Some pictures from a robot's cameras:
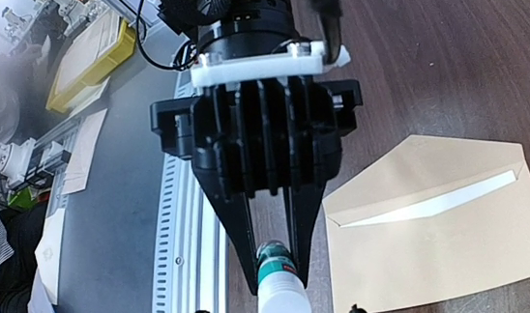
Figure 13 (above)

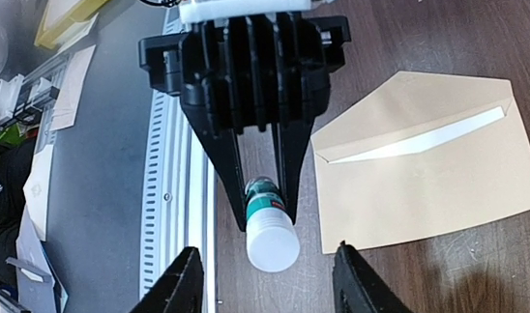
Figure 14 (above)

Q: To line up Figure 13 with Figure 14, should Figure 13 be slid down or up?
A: up
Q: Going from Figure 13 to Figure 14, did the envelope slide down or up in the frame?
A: up
